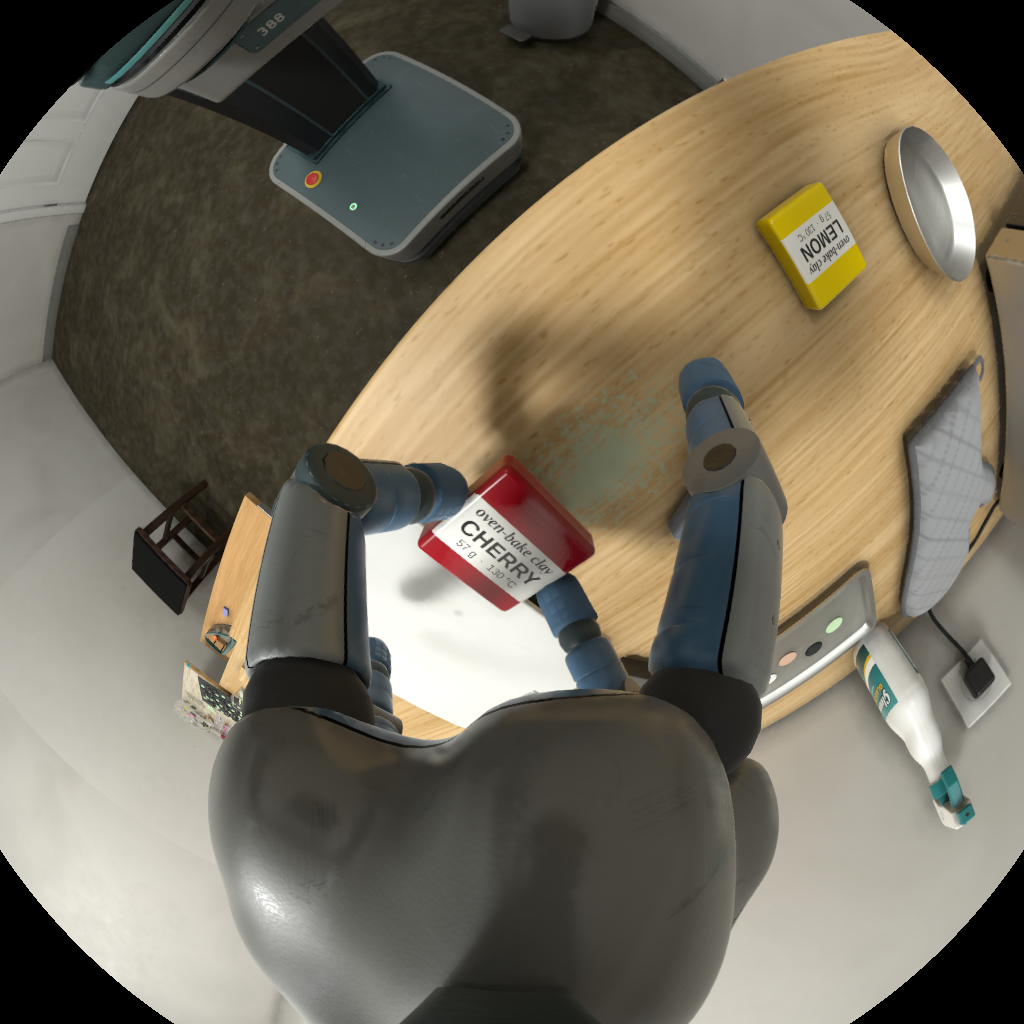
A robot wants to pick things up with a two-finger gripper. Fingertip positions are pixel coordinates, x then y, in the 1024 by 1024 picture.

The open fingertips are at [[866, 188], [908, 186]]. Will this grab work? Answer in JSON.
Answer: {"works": true}

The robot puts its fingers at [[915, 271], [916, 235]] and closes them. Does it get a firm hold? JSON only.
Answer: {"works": true}

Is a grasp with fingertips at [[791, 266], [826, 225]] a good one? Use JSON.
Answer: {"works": false, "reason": "too_narrow"}

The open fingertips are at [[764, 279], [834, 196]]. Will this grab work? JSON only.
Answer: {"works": true}

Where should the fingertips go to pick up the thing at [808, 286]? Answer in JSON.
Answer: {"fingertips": [[770, 183], [840, 303]]}

